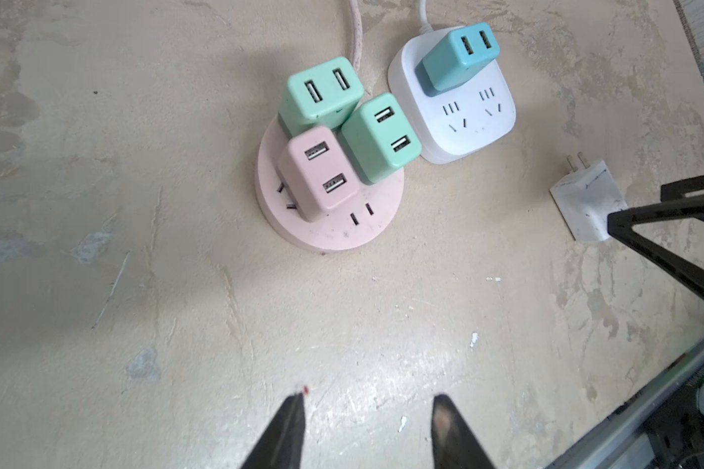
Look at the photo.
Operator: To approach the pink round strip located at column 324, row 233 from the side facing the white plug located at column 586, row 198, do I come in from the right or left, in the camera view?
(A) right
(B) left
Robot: A
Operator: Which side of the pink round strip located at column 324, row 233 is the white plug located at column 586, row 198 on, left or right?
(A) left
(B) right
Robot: B
